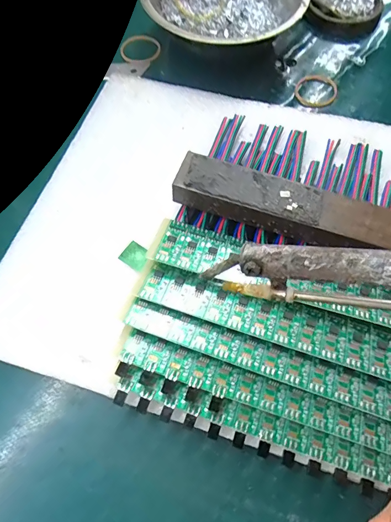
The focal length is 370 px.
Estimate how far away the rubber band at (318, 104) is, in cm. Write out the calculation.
Endpoints: (293, 91), (337, 91)
True size: about 3.4 cm
Size in pixels = 337 - 293 = 44 px
Depth = focal length * true size / size in pixels = 370 * 3.4 / 44 = 28.6 cm
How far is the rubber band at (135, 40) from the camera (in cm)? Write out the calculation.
Endpoints: (120, 49), (160, 49)
True size: about 3.4 cm
Size in pixels = 160 - 120 = 40 px
Depth = focal length * true size / size in pixels = 370 * 3.4 / 40 = 31.4 cm
